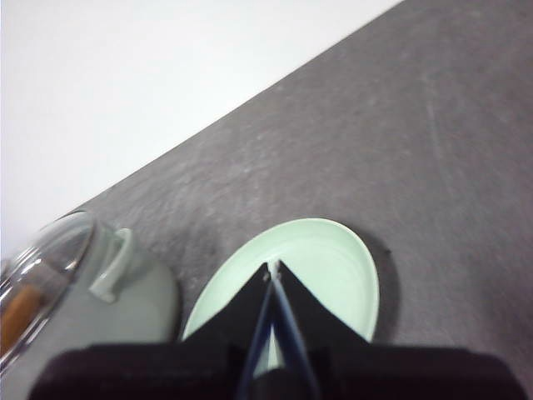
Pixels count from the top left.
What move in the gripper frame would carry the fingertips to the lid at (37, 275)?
left by 28.8 cm, then down by 18.2 cm, then forward by 28.3 cm
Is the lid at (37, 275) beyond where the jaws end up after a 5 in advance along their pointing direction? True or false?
true
